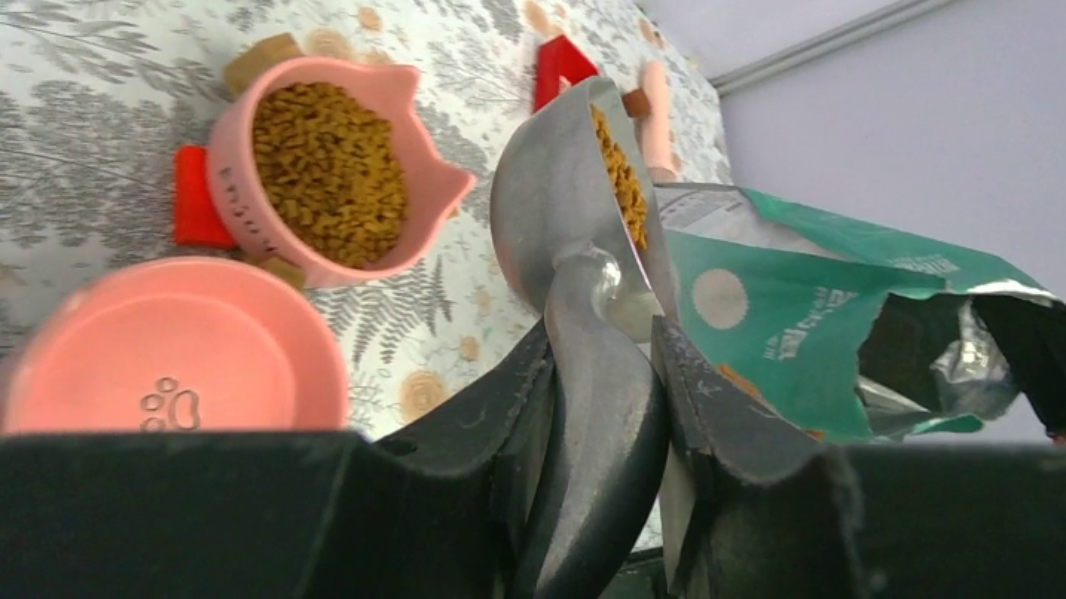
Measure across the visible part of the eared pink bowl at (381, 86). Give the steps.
Actual span ≈ 12.9 cm
Opposite edges: (227, 226), (421, 124)
Span in the image = √((421 − 227)² + (226 − 124)²) = 219 px
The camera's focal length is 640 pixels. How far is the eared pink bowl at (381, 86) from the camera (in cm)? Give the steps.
Distance = focal length × actual span ÷ span in the image = 640 × 12.9 ÷ 219 = 37.7 cm
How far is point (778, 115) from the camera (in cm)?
109.2
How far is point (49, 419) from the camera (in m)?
0.236
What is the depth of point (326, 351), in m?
0.312
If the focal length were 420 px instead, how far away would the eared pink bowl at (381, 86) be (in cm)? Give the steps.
Distance = focal length × actual span ÷ span in the image = 420 × 12.9 ÷ 219 = 24.7 cm
